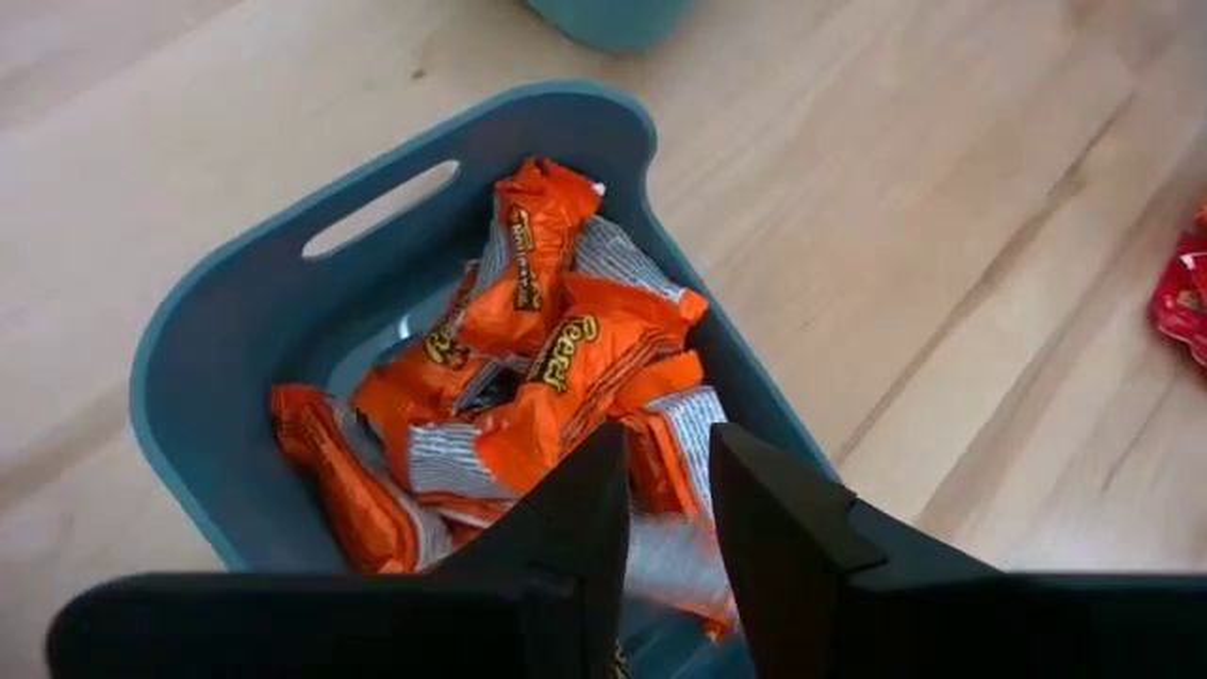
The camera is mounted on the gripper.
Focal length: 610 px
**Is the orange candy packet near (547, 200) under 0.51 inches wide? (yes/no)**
no

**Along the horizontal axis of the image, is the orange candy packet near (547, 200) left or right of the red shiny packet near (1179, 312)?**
left

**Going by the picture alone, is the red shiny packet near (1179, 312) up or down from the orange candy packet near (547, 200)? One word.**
down

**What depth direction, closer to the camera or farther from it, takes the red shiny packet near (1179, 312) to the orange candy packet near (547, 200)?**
closer

